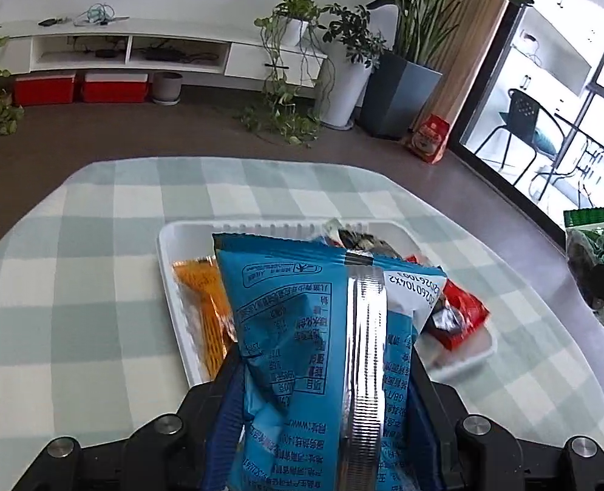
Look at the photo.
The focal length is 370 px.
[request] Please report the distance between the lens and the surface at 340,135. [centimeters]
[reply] The surface at 340,135 sits about 212.5 cm away.
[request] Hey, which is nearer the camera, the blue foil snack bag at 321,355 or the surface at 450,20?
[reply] That would be the blue foil snack bag at 321,355.
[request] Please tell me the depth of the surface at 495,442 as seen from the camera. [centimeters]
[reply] It's about 6.4 cm away.
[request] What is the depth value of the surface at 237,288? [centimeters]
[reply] That's 10.8 cm.
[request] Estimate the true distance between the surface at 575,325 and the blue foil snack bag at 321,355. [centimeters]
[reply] Around 187.2 cm.
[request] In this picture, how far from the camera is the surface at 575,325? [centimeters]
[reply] I'd say 140.0 cm.
